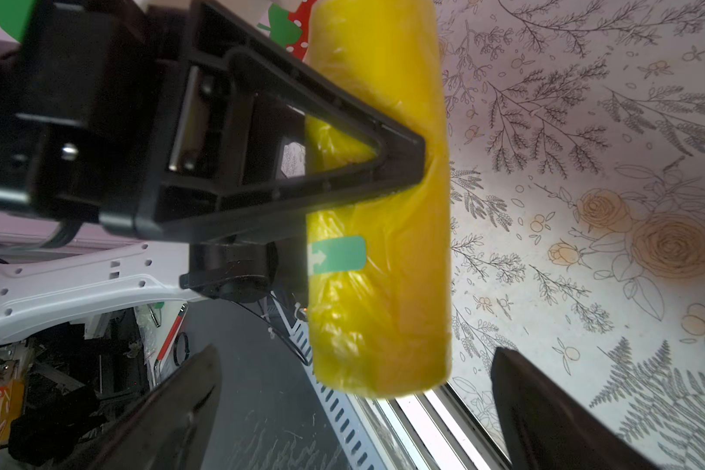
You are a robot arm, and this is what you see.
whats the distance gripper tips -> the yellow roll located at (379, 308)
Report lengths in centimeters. About 2.1 cm
